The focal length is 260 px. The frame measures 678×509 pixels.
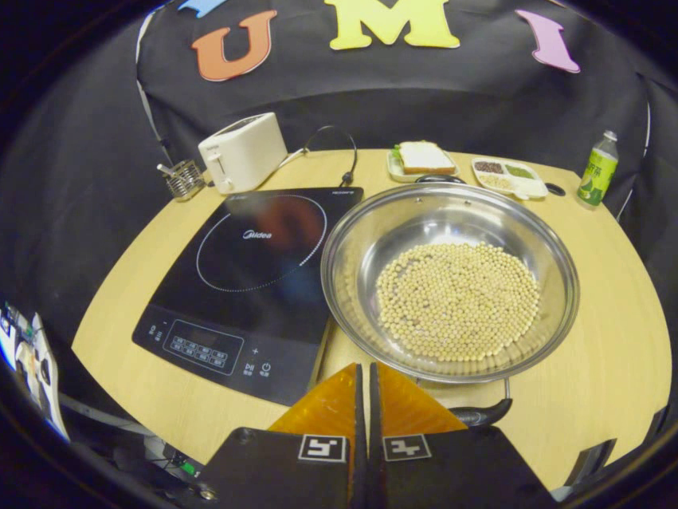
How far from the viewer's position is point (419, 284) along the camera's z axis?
0.936 feet

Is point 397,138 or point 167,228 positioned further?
point 397,138

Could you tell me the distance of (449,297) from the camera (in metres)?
0.264

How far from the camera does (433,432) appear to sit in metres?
0.068

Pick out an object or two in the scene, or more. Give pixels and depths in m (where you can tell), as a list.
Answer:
- divided dish [507,173]: 0.456 m
- green bottle [596,172]
- pot [449,282]: 0.279 m
- small wire holder [181,179]
- table [615,325]
- toaster [242,151]: 0.464 m

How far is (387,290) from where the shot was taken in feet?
0.942

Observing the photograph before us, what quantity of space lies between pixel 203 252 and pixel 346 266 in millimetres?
211

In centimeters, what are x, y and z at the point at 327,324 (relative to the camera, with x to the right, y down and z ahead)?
(-1.2, 7.6, 24.0)

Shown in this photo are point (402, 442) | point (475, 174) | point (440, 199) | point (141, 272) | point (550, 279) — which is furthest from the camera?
point (475, 174)

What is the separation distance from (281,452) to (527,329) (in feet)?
0.868

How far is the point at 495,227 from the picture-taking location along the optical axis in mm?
299

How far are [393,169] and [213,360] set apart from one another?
50.6 cm

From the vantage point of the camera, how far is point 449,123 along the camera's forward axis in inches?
23.80

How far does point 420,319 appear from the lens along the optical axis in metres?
0.253

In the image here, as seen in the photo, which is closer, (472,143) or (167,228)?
(167,228)

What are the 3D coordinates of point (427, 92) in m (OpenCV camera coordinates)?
(0.230, -0.520, 0.548)

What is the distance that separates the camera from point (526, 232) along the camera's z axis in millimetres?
267

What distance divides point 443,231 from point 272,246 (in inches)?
8.98
